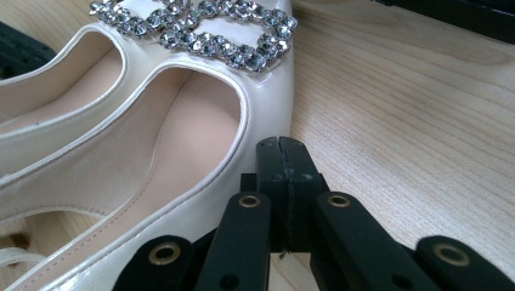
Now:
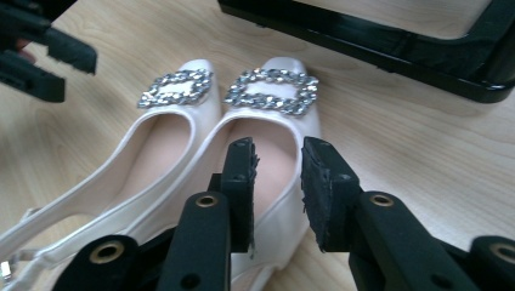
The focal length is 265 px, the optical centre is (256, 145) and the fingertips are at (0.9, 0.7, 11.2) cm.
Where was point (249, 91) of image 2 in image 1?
[199, 30]
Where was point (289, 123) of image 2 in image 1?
[237, 80]
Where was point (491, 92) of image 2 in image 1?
out of view
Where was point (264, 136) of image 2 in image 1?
[205, 94]
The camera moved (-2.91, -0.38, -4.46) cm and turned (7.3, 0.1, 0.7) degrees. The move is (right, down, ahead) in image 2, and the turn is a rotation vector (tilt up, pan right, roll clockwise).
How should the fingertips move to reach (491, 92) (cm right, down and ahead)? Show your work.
Same point in image 1: out of view, so can't triangulate
Estimated depth ≈ 15.8 cm
Right of the camera = (x − centre x) × depth ÷ focal length = (491 − 256) × 15.8 ÷ 265 = 14.0 cm
Down from the camera = (y − centre y) × depth ÷ focal length = (92 − 145) × 15.8 ÷ 265 = -3.2 cm
From the fingertips = (right, down, depth) − fingertips = (14.0, -3.2, 15.8) − (0.9, 0.7, 11.2) = (13.1, -3.9, 4.6) cm
Between the fingers? no
